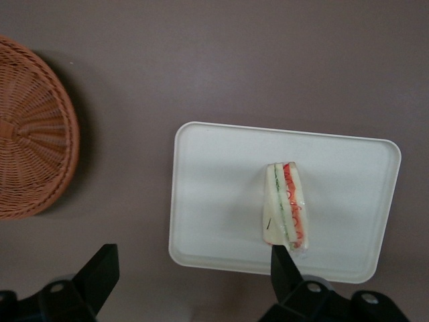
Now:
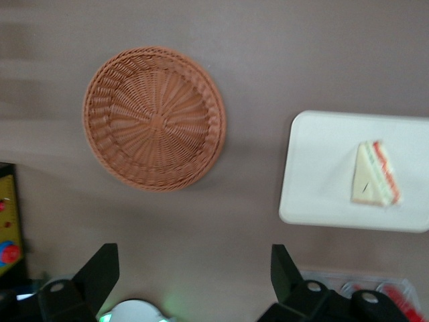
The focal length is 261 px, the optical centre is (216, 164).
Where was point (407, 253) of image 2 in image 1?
hidden
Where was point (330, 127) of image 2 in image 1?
[227, 143]
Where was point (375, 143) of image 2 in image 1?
[285, 165]
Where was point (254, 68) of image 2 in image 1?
[126, 66]
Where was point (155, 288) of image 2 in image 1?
out of view
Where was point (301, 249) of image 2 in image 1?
[205, 301]
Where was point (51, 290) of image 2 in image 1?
on the gripper
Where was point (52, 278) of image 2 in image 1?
out of view
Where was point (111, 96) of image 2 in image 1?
out of view
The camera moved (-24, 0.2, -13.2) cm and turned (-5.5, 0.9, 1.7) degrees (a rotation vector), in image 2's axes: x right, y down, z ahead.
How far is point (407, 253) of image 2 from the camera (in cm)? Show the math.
Match in image 1: hidden, so can't triangulate
Depth by eye ≈ 65.3 cm
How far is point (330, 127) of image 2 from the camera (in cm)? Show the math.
Match in image 1: (227, 143)
Lens distortion: small
Without the rotation = (227, 143) rotated by (5.5, -0.9, -1.7) degrees = (222, 117)
Shift in x = 222 - 330 = -108 px
Pixels from centre = 222 - 216 = 6 px
Depth = (focal length × move right - pixels from centre × move ahead) / shift = (261 × (-24) - 6 × (-13.2)) / (-108) = (-6264 - (-79.2)) / (-108) = -6184.8 / (-108) = 57.3 cm
